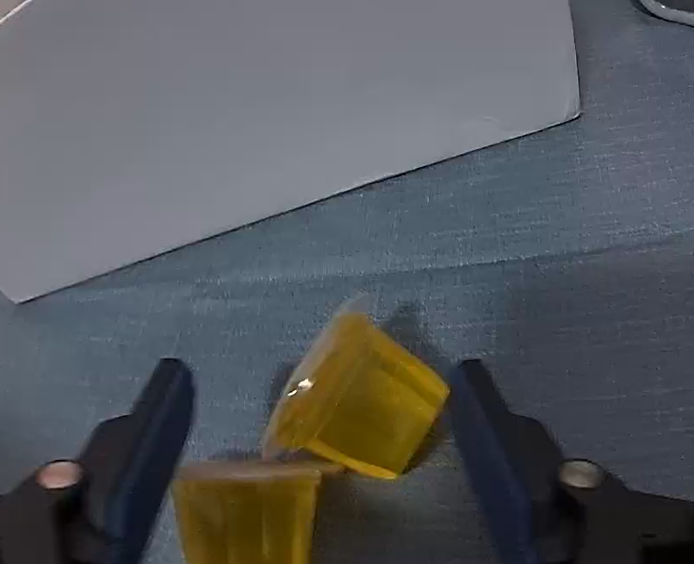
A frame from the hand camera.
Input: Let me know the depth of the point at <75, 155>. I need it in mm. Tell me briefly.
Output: Depth: 172 mm.
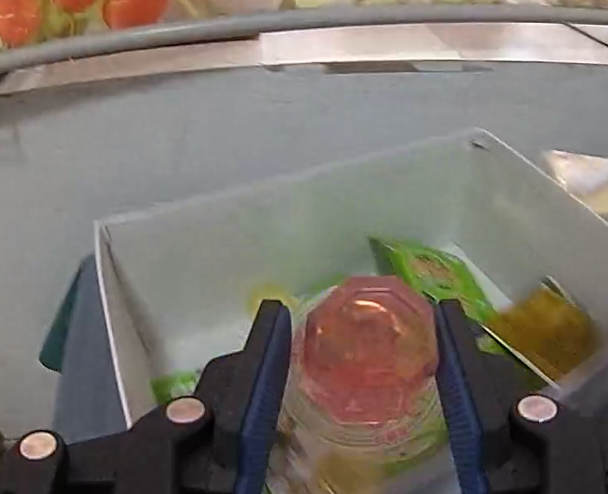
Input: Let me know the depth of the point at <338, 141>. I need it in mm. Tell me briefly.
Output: Depth: 495 mm.
